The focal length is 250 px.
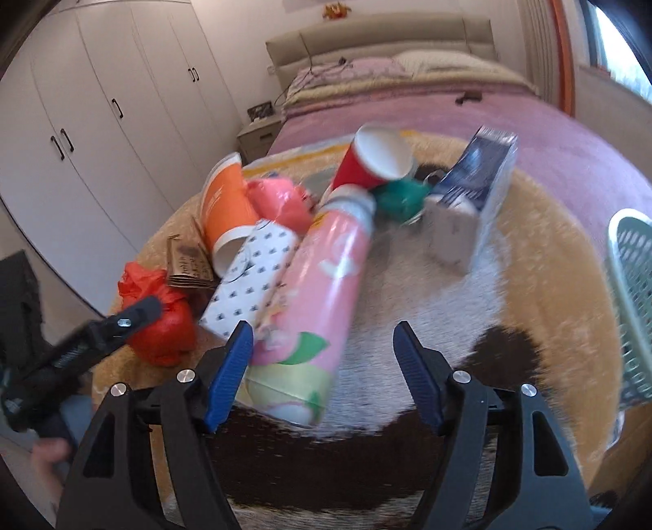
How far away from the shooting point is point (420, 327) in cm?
13.9

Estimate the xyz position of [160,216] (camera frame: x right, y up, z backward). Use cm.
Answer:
(-79.4, 23.5, -100.2)

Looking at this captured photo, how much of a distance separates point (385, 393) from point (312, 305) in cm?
6.4

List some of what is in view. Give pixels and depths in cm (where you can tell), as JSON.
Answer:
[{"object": "blue-and-white box", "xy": [477, 192], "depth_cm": 13.1}, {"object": "green mesh basket", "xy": [632, 302]}, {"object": "pink bottle", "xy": [322, 294], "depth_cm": 13.2}, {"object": "green wad", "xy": [399, 200], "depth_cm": 19.3}, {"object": "pink bag", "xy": [277, 200], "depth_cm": 20.0}, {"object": "bed", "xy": [530, 135]}]

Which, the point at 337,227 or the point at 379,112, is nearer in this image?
the point at 337,227

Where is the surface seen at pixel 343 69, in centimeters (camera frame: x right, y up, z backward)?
(10.7, 115.1, -114.6)

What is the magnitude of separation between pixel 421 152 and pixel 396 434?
269mm

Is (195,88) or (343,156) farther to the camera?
(195,88)

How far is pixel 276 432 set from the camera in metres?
0.129

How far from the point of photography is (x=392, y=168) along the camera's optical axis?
0.175 m

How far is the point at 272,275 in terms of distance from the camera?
15.3 centimetres

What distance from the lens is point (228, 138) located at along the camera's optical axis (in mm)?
1672

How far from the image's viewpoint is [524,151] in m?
0.533

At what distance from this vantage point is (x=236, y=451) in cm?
12.4

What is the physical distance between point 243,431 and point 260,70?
2290 mm

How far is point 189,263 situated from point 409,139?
0.937ft

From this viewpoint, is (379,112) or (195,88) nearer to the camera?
(379,112)

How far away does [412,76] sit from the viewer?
106.3 cm
